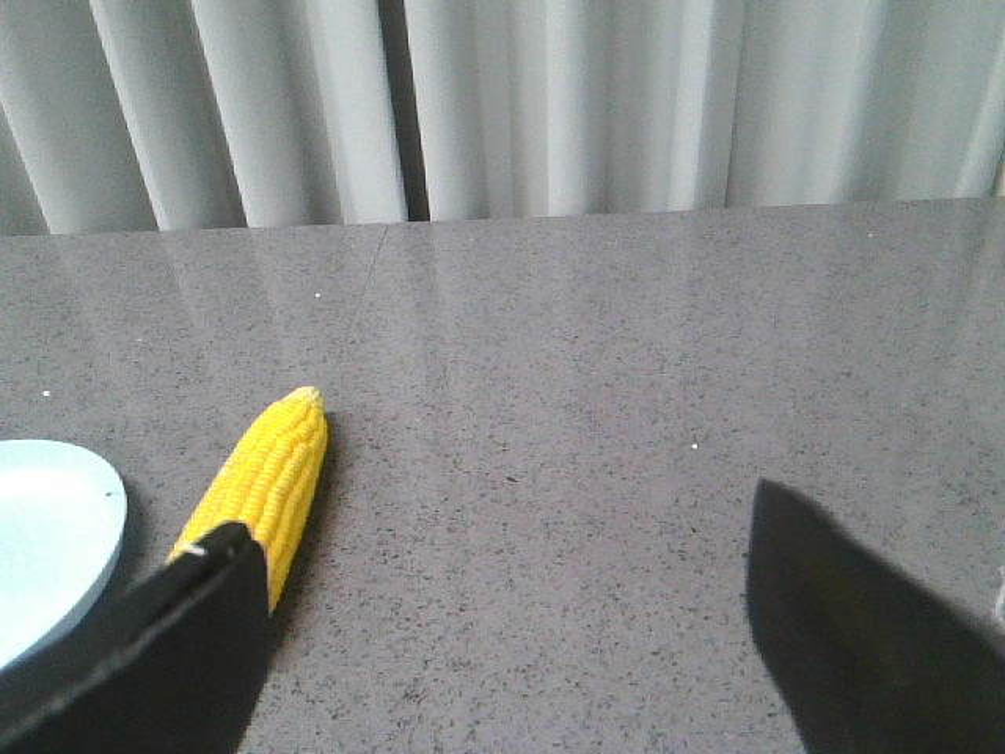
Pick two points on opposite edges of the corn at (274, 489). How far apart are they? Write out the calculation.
True span ≈ 4.7 cm
Edge pixels: (224, 464), (308, 506)
Span in the image = √((308 − 224)² + (506 − 464)²) = 94 px
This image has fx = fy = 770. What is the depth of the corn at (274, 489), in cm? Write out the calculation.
Depth = focal length × true span / span in the image = 770 × 4.7 / 94 = 38.5 cm
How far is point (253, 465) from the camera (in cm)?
37.9
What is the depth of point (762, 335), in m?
0.539
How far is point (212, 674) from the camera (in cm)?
9.6
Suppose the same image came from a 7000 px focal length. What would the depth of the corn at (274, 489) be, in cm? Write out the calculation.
Depth = focal length × true span / span in the image = 7000 × 4.7 / 94 = 350.0 cm
